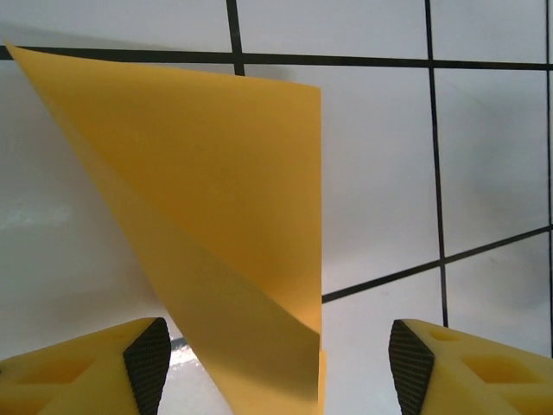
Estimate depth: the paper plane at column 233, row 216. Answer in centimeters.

12.4

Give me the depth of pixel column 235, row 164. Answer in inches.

4.8

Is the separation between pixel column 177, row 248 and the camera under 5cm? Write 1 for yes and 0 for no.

0

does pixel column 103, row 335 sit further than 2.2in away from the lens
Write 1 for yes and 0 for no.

1

